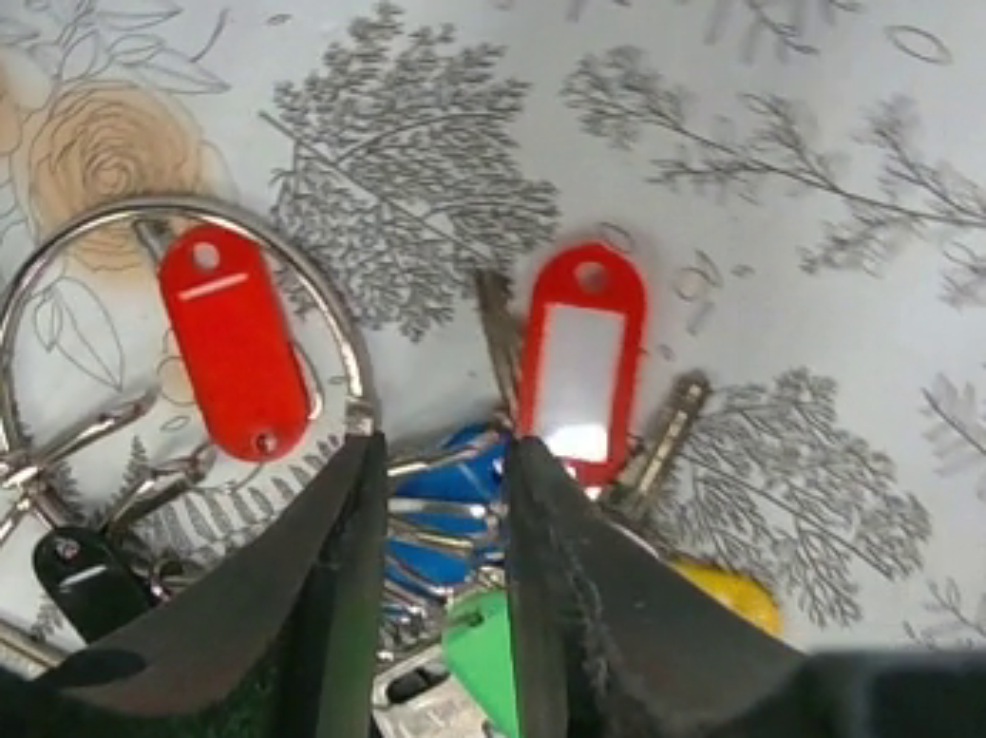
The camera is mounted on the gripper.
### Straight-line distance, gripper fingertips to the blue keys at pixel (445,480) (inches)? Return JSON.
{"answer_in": 2.9}

